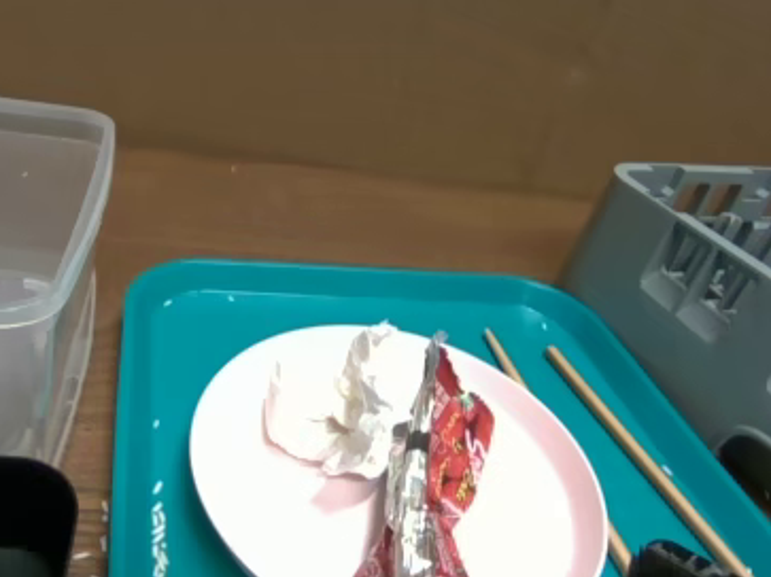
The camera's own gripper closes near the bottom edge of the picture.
Q1. How far to the left or right of where the gripper is pointing is the red snack wrapper, in centimetres? Roughly is fine.
A1. 8 cm to the right

Q2. The red snack wrapper — how far ahead of the fingertips along the approach axis, in centimetres? Roughly is fine.
A2. 21 cm

Q3. how much further does the gripper need to advance to be level with the plate at (x=296, y=520)
Use centimetres. Roughly is fine.
A3. 15 cm

